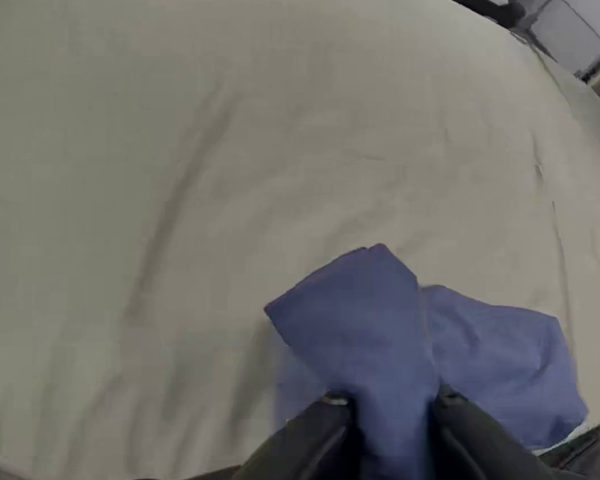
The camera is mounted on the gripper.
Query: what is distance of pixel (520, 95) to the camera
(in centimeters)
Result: 55.1 cm.
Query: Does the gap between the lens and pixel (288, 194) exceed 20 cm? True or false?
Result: True.
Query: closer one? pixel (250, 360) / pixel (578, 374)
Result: Pixel (250, 360).
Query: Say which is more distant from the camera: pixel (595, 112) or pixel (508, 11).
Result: Pixel (508, 11).
